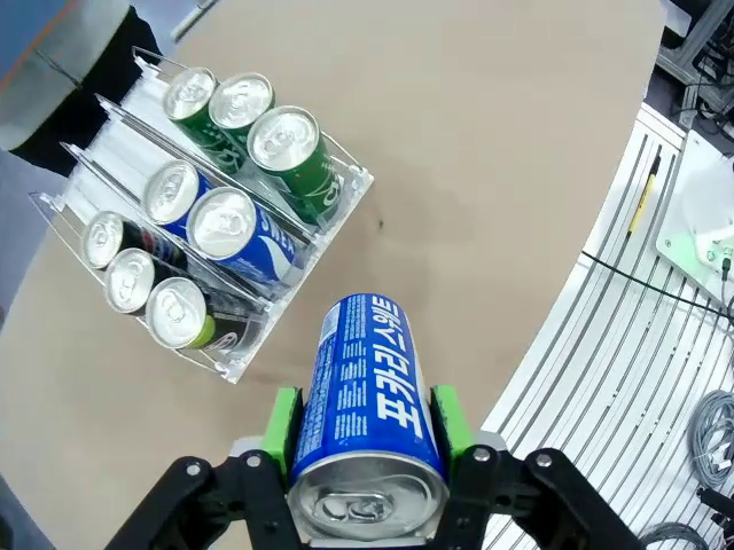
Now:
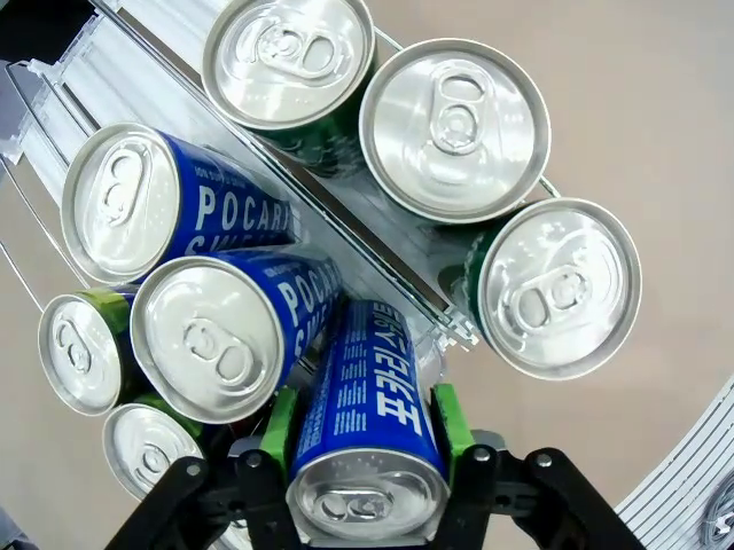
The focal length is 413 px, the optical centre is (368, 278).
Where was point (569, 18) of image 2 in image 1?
[370, 63]
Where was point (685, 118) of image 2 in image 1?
[463, 91]
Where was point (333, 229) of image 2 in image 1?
hidden
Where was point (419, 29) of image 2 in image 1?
[282, 96]
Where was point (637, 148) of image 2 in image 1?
[424, 119]
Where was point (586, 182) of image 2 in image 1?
[390, 148]
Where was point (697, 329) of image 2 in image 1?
[518, 220]
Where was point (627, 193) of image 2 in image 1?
[422, 146]
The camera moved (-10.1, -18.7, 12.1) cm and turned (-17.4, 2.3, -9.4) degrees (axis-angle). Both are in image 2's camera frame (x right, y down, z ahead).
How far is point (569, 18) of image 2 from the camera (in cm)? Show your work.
Match in image 1: (370, 63)
Lens distortion: too large to triangulate
Estimated depth ≈ 22.1 cm
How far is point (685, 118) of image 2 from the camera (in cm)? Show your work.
Match in image 1: (463, 91)
Lens distortion: too large to triangulate
Estimated depth ≈ 22.4 cm
